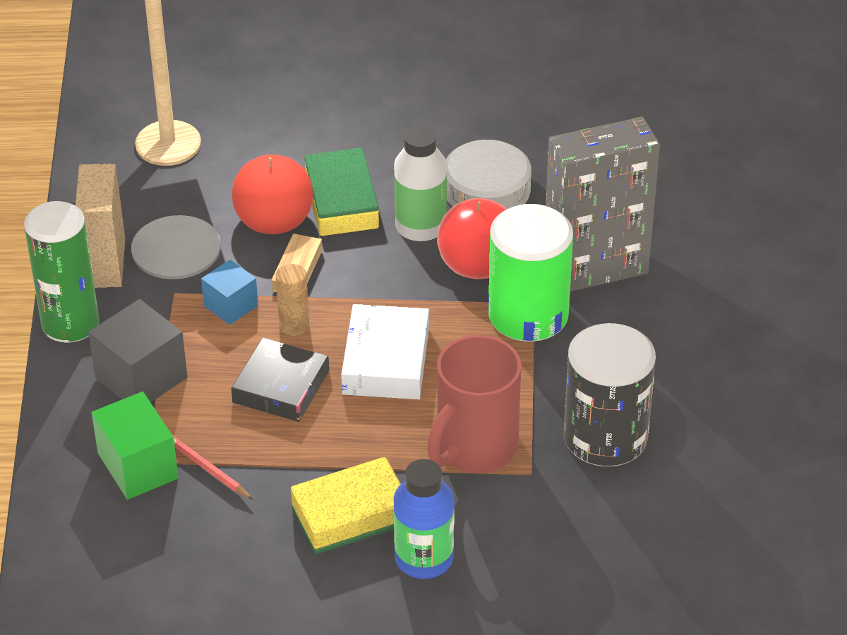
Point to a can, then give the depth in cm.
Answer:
[608,394], 193.1 cm

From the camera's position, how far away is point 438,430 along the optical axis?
1926 millimetres

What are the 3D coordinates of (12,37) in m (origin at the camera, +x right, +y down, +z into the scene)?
(-0.617, -0.421, 3.451)

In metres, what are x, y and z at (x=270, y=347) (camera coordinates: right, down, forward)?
(-0.138, 0.027, 2.073)

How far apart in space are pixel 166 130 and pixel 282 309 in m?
0.29

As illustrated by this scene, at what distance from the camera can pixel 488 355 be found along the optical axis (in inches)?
78.19

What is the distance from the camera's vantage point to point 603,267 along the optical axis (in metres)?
2.15

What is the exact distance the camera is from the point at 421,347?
6.767 ft

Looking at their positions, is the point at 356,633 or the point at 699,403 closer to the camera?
the point at 356,633

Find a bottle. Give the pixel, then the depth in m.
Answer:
[423,521], 1.862 m

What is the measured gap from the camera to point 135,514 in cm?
196.5

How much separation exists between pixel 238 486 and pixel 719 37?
31.06 inches

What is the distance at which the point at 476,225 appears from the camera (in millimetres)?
2120

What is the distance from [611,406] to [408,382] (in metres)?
0.20

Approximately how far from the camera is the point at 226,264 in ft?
6.98

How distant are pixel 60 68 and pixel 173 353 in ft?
4.75

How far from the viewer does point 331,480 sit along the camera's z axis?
195.1 centimetres

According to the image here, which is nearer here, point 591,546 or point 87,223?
point 591,546

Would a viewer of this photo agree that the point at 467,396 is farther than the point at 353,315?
No
